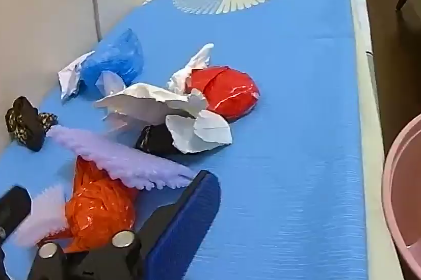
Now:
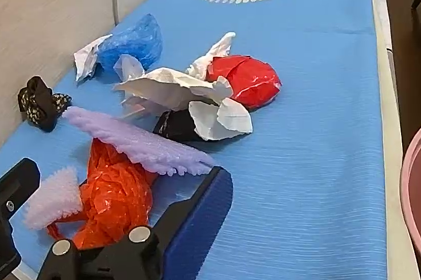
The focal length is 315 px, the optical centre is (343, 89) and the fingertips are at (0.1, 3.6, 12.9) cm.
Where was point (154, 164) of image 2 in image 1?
[132, 179]
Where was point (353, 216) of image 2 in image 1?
[333, 224]
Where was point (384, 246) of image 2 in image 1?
[365, 253]
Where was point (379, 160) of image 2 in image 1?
[358, 165]
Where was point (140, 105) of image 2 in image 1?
[122, 121]
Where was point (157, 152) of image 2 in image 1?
[135, 167]
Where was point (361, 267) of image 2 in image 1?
[341, 274]
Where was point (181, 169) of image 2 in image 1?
[159, 183]
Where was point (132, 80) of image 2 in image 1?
[111, 97]
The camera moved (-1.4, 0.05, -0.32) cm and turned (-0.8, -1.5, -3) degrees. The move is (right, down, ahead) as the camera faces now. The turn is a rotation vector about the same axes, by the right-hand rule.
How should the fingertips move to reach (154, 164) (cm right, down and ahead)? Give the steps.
Same point in image 1: (132, 179)
Lens distortion: too large to triangulate
Depth by eye ≈ 18.1 cm
Right of the camera ≈ -12.8 cm
Down from the camera ≈ 5.1 cm
Offset = (right, down, depth) - fingertips = (-12.8, 5.1, 18.1) - (0.1, 3.6, 12.9) = (-12.9, 1.5, 5.2) cm
Would the fingertips close on that exact spot? no
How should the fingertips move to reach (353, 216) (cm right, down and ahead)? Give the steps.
Same point in image 1: (333, 224)
Lens distortion: too large to triangulate
Depth by eye ≈ 20.5 cm
Right of the camera ≈ 0.7 cm
Down from the camera ≈ 8.8 cm
Offset = (right, down, depth) - fingertips = (0.7, 8.8, 20.5) - (0.1, 3.6, 12.9) = (0.6, 5.2, 7.6) cm
Would the fingertips close on that exact spot? no
